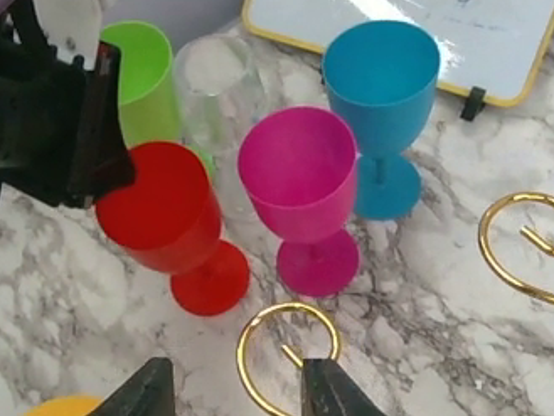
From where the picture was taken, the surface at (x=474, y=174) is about 0.628 metres away.
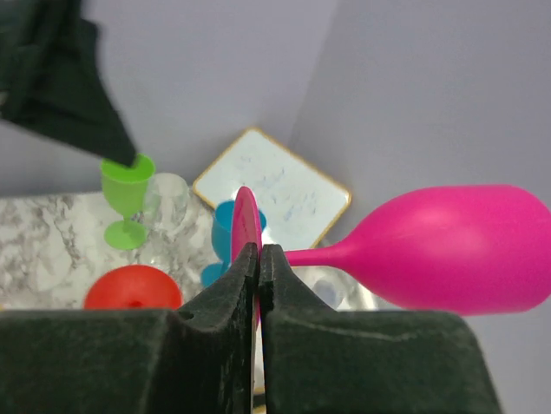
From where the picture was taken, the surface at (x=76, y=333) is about 0.033 metres away.
